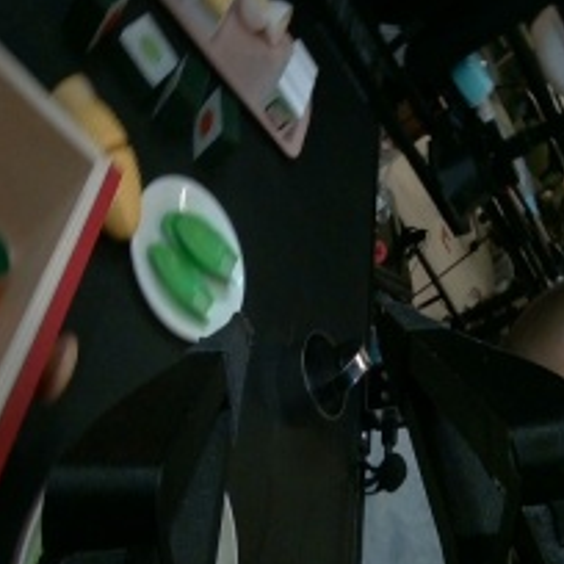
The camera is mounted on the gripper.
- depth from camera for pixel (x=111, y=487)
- Around 72 mm
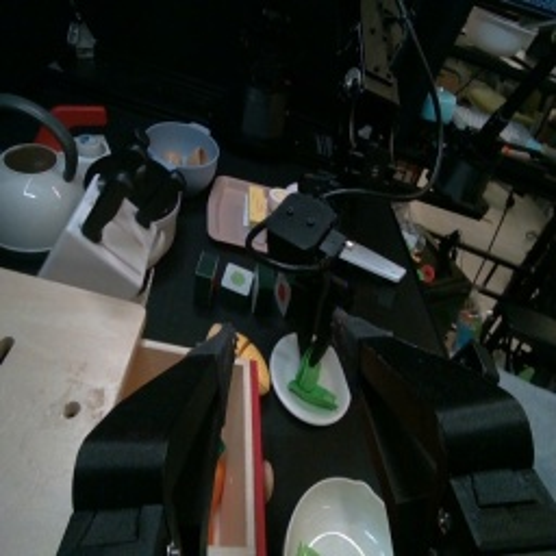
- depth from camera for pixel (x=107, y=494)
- Around 68 mm
